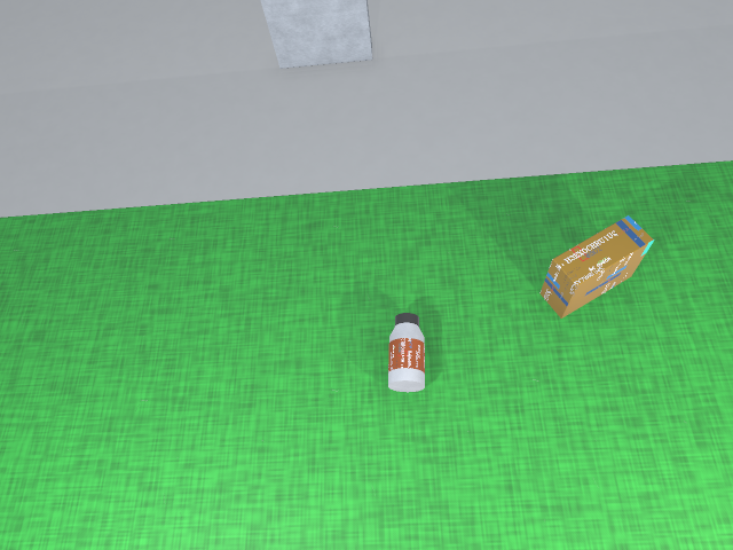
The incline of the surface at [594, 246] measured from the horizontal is 0 deg.
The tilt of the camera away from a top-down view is 30 deg.
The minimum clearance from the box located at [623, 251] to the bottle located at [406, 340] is 160 mm.
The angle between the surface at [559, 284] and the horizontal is 90 deg.
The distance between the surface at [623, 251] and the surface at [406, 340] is 269 mm.
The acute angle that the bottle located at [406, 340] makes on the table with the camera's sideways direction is 88 deg.
